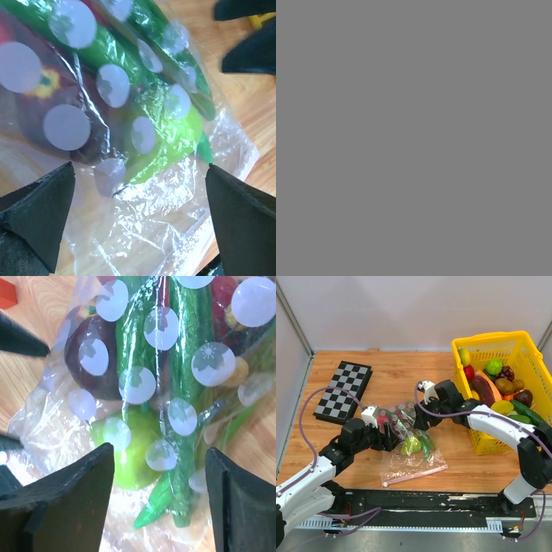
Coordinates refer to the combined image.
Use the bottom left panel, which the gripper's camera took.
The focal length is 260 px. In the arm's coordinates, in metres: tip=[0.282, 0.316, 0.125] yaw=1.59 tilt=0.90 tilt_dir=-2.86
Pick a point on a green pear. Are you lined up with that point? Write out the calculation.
Green pear: at (127, 450)
Where the gripper would land if lowered straight down: (176, 443)
Offset right in the image: about -0.038 m
Offset up in the image: about -0.006 m
Image right, in the arm's axes = (cos(yaw), sin(yaw)) = (cos(1.59), sin(1.59)) = (-0.019, 1.000)
Image up, in the arm's axes = (-sin(yaw), cos(yaw)) = (-1.000, -0.019)
Move = offset right * image right + offset up * image up = -0.038 * (-0.019, 1.000) + (-0.006) * (-1.000, -0.019) = (0.007, -0.038) m
Target = tip + move = (0.282, 0.316) + (0.007, -0.038) = (0.289, 0.278) m
Length of the move = sqrt(0.007^2 + (-0.038)^2) = 0.039 m
Lined up (within 0.02 m)? 0.039 >= 0.02, so no
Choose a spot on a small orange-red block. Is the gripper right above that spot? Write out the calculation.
Small orange-red block: at (0, 291)
Where the gripper would land if lowered straight down: (176, 443)
Offset right in the image: about -0.230 m
Offset up in the image: about 0.166 m
Image right, in the arm's axes = (cos(yaw), sin(yaw)) = (cos(1.59), sin(1.59)) = (-0.019, 1.000)
Image up, in the arm's axes = (-sin(yaw), cos(yaw)) = (-1.000, -0.019)
Move = offset right * image right + offset up * image up = -0.230 * (-0.019, 1.000) + 0.166 * (-1.000, -0.019) = (-0.162, -0.233) m
Target = tip + move = (0.282, 0.316) + (-0.162, -0.233) = (0.120, 0.083) m
Length of the move = sqrt((-0.162)^2 + (-0.233)^2) = 0.284 m
Lined up (within 0.02 m)? 0.284 >= 0.02, so no
